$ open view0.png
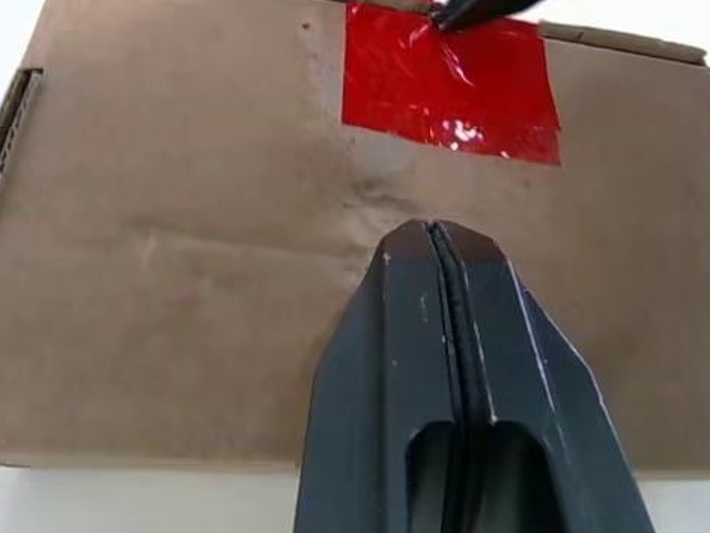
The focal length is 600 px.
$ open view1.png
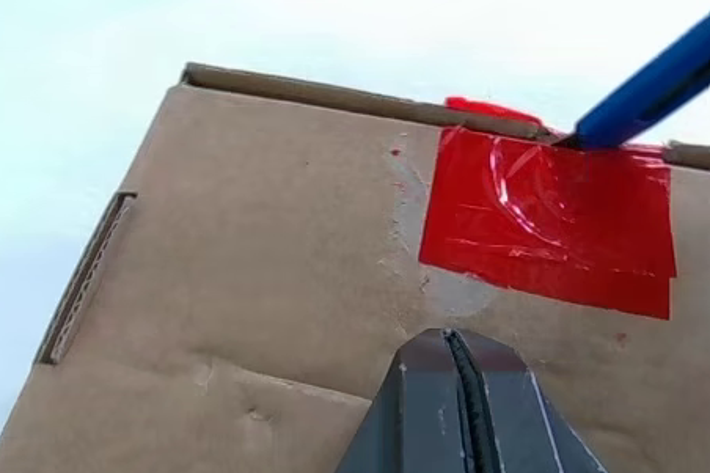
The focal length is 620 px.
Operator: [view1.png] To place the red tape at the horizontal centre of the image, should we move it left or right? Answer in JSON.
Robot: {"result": "left"}
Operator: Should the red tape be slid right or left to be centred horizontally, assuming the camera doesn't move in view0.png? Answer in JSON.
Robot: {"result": "left"}
